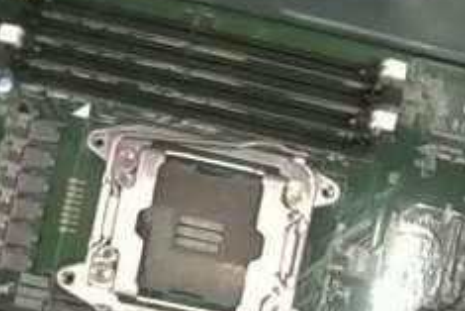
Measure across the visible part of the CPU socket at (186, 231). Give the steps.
Actual span ~ 8.4 cm
Endpoints: (96, 216), (303, 251)
Span in pixels = sqrt((303 - 96)**2 + (251 - 216)**2) = 210 px
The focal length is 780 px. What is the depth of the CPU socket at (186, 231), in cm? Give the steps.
Distance from the camera = focal length * actual span / span in pixels = 780 * 8.4 / 210 = 31.2 cm
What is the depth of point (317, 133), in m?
0.315
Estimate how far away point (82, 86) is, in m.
0.314
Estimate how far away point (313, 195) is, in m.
0.315
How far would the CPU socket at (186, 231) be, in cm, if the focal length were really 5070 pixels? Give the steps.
Distance from the camera = focal length * actual span / span in pixels = 5070 * 8.4 / 210 = 202.8 cm
